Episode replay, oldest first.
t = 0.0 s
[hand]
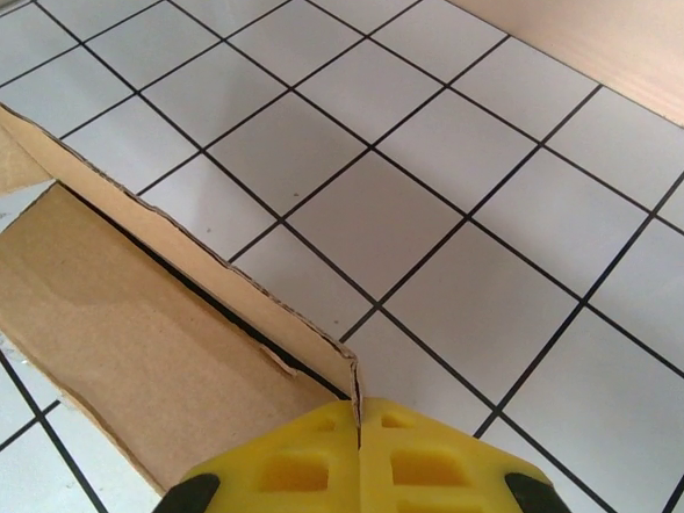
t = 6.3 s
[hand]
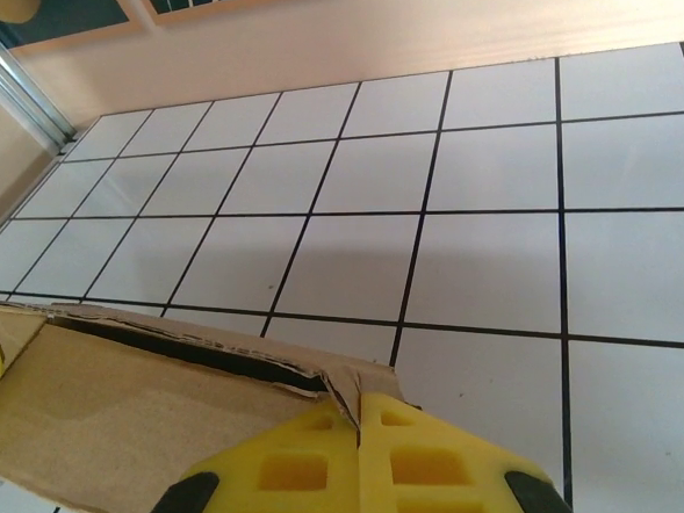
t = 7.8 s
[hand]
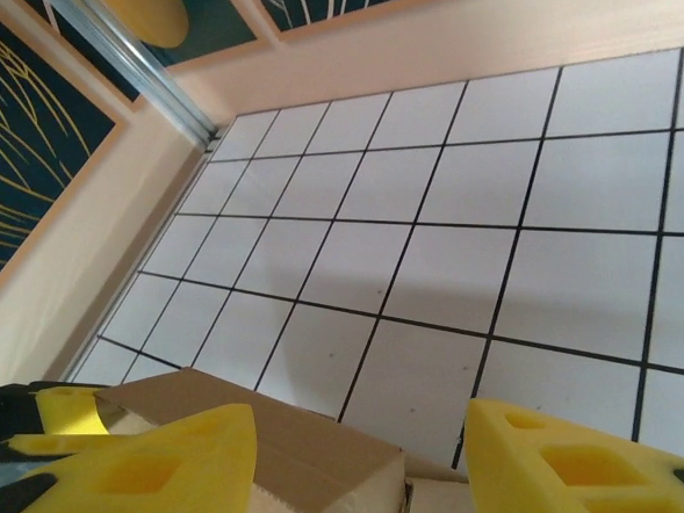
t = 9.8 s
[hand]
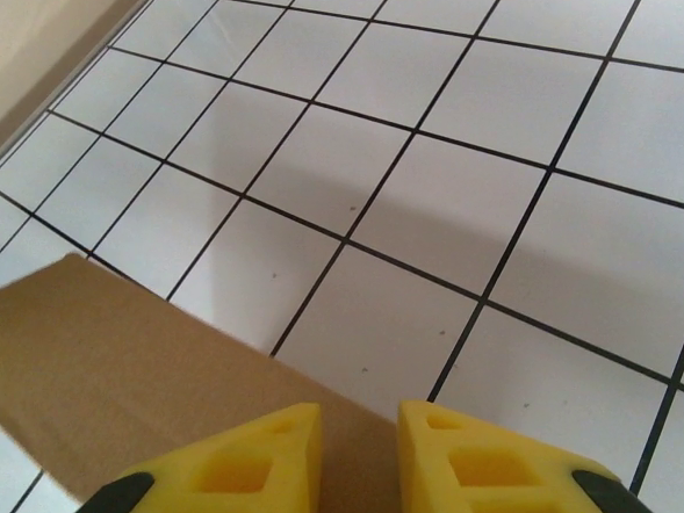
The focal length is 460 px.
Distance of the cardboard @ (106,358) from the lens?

130 millimetres.

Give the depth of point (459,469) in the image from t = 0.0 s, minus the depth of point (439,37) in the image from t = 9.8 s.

-308 millimetres.

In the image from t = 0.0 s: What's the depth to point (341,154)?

378 millimetres.

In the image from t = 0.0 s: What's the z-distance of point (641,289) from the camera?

314 millimetres.

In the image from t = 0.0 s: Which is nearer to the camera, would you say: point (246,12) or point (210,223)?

Point (210,223).

